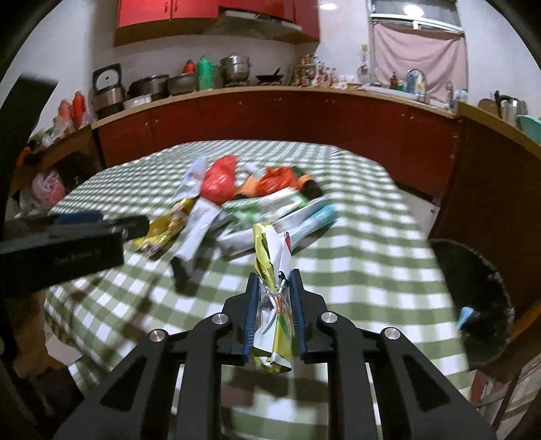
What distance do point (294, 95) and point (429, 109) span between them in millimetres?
1228

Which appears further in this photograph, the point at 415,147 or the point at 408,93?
the point at 408,93

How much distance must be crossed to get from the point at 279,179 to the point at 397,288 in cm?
16.6

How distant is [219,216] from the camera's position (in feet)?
0.651

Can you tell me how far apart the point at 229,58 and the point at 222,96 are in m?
0.539

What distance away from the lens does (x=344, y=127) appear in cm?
164.1

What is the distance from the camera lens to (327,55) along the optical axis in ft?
5.627

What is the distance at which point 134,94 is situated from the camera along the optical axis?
1009mm

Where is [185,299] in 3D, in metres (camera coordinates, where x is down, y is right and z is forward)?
(0.056, -0.069, 0.147)

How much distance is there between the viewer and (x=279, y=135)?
1.801 metres

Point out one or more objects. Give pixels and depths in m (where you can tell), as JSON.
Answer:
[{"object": "black trash bin", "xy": [473, 301]}, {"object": "checked table", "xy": [355, 271], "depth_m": 0.154}, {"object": "crumpled yellow-green wrapper", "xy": [272, 271], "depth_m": 0.116}]

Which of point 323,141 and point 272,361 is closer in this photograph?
point 272,361

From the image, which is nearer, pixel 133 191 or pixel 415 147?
pixel 133 191

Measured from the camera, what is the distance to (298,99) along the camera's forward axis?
1742mm

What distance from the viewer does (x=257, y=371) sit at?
0.103m

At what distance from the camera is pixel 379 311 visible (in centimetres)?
12.5

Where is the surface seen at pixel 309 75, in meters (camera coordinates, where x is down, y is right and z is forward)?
(-1.730, 0.411, 1.863)

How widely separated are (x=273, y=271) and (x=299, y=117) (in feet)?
6.916
